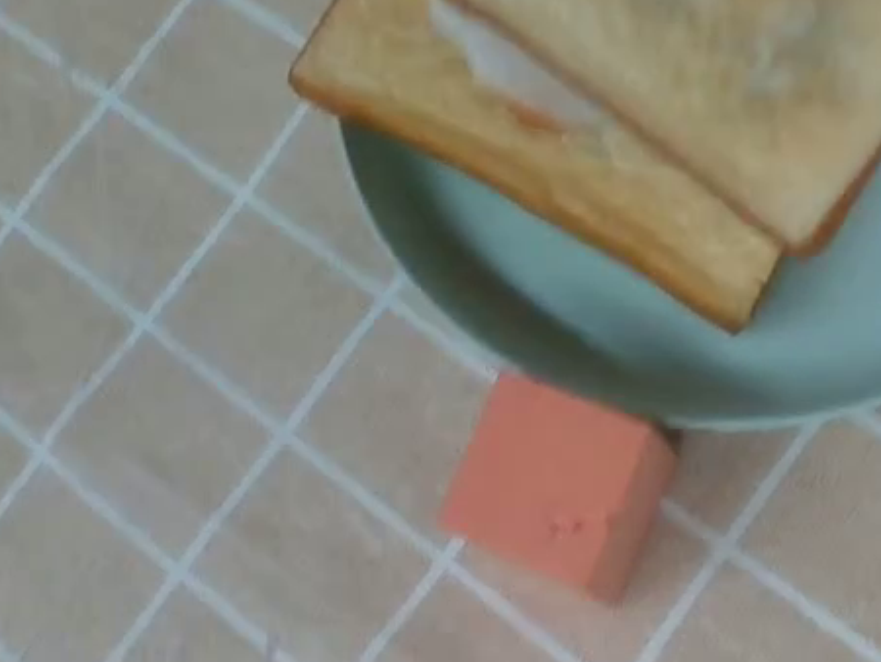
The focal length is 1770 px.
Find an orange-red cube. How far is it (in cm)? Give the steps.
Pixel: (553, 502)
Endpoints: (469, 445), (653, 523)
Size in the image = sqrt((653 - 469)**2 + (523 - 445)**2) = 200 px
True size ~ 4.3 cm
Depth = focal length * true size / size in the image = 1770 * 4.3 / 200 = 38.1 cm
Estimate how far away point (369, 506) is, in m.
0.404
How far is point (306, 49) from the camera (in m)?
0.404
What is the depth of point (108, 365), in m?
0.434
